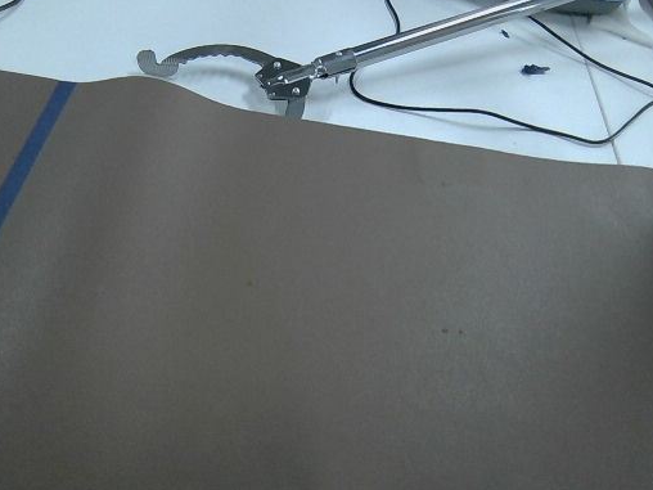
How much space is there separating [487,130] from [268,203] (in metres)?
0.302

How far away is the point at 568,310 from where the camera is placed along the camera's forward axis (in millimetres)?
287

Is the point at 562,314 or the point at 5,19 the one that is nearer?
the point at 562,314

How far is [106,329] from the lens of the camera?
245 mm

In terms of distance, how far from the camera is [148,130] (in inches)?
12.54

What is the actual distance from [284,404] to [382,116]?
34.2 centimetres

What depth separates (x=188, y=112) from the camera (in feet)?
1.086

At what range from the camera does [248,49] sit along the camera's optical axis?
521 millimetres

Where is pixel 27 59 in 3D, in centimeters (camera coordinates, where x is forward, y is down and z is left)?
(50.6, -15.9, 25.7)

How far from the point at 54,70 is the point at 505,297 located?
421 millimetres

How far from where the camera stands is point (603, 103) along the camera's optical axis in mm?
582

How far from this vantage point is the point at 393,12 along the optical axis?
631 millimetres

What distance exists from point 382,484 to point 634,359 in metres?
0.134

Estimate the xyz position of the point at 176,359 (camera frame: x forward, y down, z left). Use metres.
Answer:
(0.242, 0.047, 0.061)

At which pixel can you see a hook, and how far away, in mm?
[429, 35], 537 mm

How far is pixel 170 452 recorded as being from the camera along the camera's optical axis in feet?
0.719

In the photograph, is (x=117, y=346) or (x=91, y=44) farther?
(x=91, y=44)

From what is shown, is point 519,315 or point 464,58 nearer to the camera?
point 519,315
